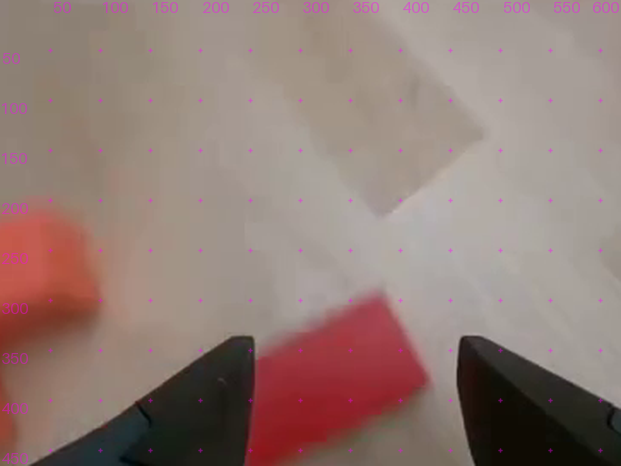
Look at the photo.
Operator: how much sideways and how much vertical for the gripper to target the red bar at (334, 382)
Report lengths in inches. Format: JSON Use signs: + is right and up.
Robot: {"right_in": -0.1, "up_in": -1.2}
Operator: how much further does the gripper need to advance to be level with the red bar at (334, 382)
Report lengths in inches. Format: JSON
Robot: {"answer_in": 1.5}
